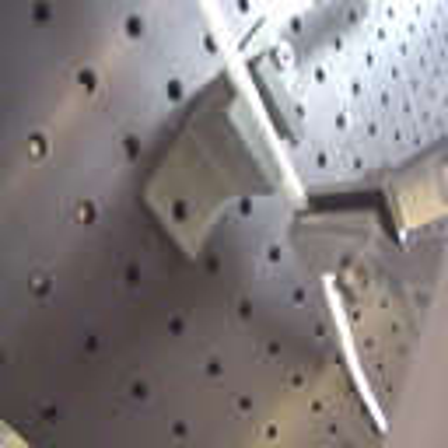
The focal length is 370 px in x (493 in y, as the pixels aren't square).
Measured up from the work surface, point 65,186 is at 0.0 cm.
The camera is 12.7 cm above the work surface.
